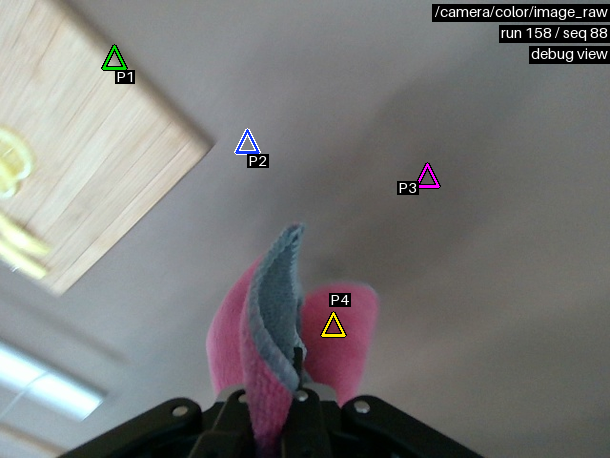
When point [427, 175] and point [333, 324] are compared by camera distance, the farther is point [427, 175].
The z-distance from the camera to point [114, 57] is 31.6 cm.
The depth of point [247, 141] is 34.9 cm.
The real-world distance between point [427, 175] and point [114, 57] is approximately 29.8 cm.
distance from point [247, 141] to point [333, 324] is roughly 20.8 cm
